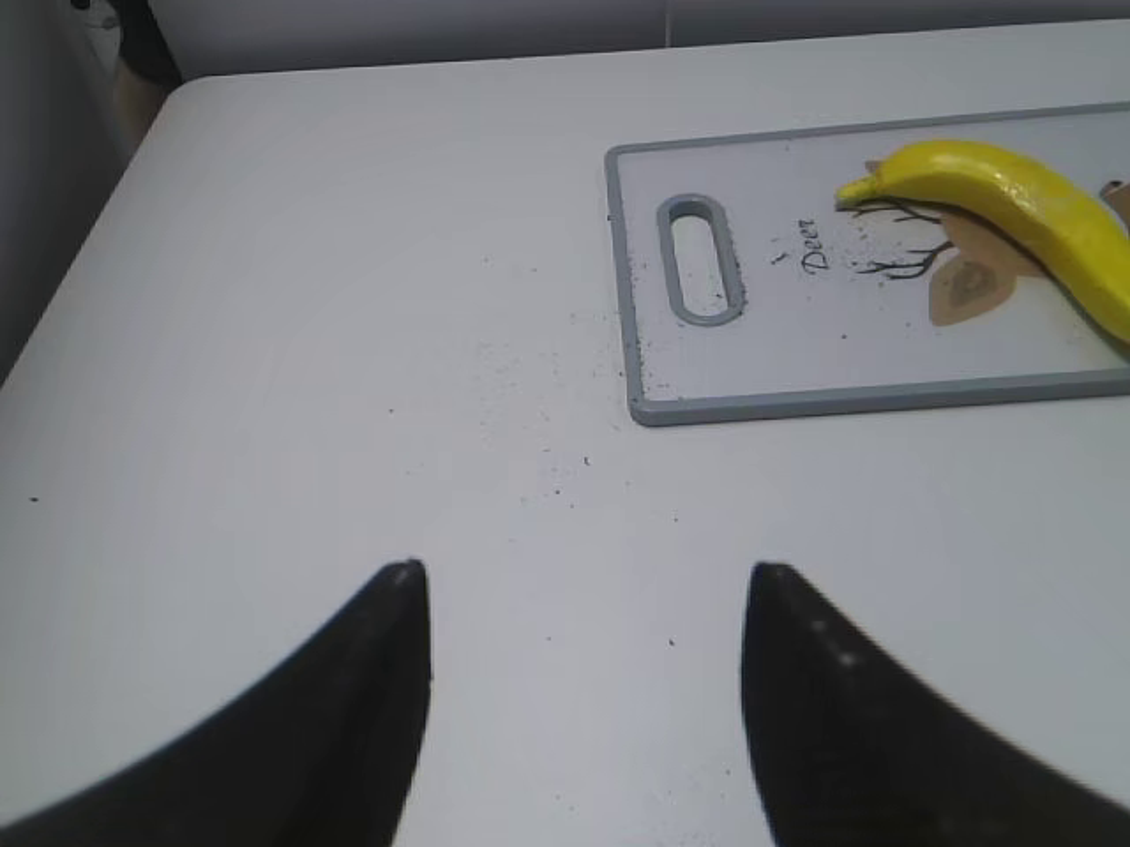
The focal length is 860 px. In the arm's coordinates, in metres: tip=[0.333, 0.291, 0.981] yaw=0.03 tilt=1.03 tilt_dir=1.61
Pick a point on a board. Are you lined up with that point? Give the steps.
Board: at (707, 378)
Going straight down, the gripper lands: below the picture
Offset right in the picture ≈ 0.061 m
Offset up in the picture ≈ 0.225 m
Picture right, in the arm's axes = (cos(yaw), sin(yaw)) = (cos(0.03), sin(0.03)) = (1.000, 0.030)
Picture up, in the arm's axes = (-sin(yaw), cos(yaw)) = (-0.030, 1.000)
Move = offset right × picture right + offset up × picture up = 0.061 × (1.000, 0.030) + 0.225 × (-0.030, 1.000) = (0.054, 0.227) m
New position = tip + move = (0.333, 0.291) + (0.054, 0.227) = (0.387, 0.518) m
Distance to move = √(0.054² + 0.227²) = 0.233 m
Lined up (within 0.02 m)? 0.233 ≥ 0.02, so no
